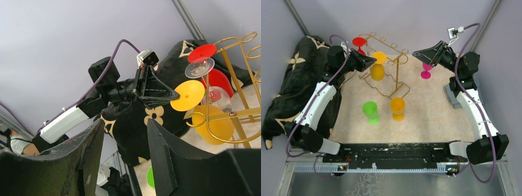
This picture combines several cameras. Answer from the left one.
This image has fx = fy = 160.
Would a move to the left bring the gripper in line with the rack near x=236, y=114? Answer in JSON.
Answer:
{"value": false}
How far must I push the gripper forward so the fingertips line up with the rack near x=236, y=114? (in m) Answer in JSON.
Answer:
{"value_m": 0.056}
